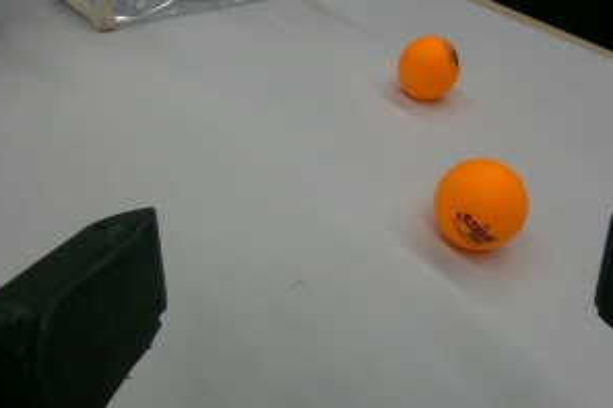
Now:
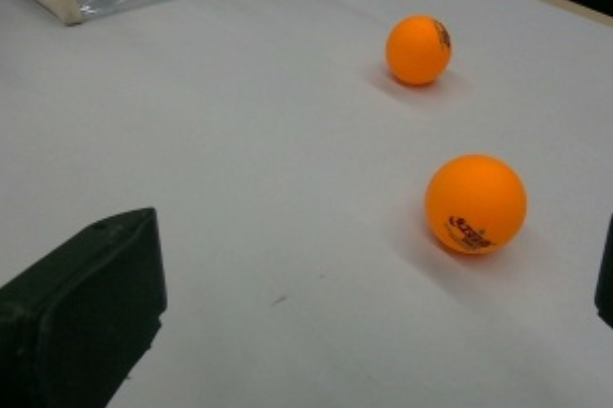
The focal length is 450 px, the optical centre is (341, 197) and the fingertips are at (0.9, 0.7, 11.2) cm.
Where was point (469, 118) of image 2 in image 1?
[475, 132]
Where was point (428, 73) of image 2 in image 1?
[437, 89]
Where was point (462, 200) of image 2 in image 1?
[469, 198]
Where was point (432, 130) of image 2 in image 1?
[440, 141]
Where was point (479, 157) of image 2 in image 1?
[486, 161]
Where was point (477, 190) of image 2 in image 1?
[483, 189]
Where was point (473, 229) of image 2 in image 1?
[479, 225]
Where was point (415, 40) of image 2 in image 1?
[427, 58]
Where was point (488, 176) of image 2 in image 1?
[493, 177]
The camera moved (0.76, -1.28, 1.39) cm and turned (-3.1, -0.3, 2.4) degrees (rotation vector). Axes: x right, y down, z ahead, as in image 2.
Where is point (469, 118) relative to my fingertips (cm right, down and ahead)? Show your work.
Match in image 1: (475, 132)
Lens distortion: small
With the camera's turn undone = (475, 132) rotated by (3.1, 0.3, -2.4) degrees = (475, 101)
Parallax in y = 101 - 118 = -17 px
Pixels from centre = 101 - 197 = -96 px
Depth = (focal length · move down - pixels from centre · move ahead) / parallax = (450 · (-1.28) - (-96) · 1.39) / (-17) = (-576 - (-133.44)) / (-17) = -442.56 / (-17) = 26.0 cm
Right of the camera = (x - centre x) · depth / focal length = (469 - 341) · 26.0 / 450 = 7.4 cm
Down from the camera = (y - centre y) · depth / focal length = (118 - 197) · 26.0 / 450 = -4.6 cm
Offset = (right, down, depth) - fingertips = (7.4, -4.6, 26.0) - (0.9, 0.7, 11.2) = (6.5, -5.3, 14.8) cm
Between the fingers? no
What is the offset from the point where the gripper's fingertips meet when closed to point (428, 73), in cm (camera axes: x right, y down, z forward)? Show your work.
Match in image 1: (437, 89)
Lens distortion: small
With the camera's turn undone = (437, 89) rotated by (3.1, 0.3, -2.4) degrees = (436, 59)
Parallax in y = 59 - 73 = -14 px
Pixels from centre = 59 - 197 = -138 px
Depth = (focal length · move down - pixels from centre · move ahead) / parallax = (450 · (-1.28) - (-138) · 1.39) / (-14) = (-576 - (-191.82)) / (-14) = -384.18 / (-14) = 27.4 cm
Right of the camera = (x - centre x) · depth / focal length = (428 - 341) · 27.4 / 450 = 5.3 cm
Down from the camera = (y - centre y) · depth / focal length = (73 - 197) · 27.4 / 450 = -7.6 cm
Offset = (right, down, depth) - fingertips = (5.3, -7.6, 27.4) - (0.9, 0.7, 11.2) = (4.4, -8.3, 16.2) cm
Between the fingers? no
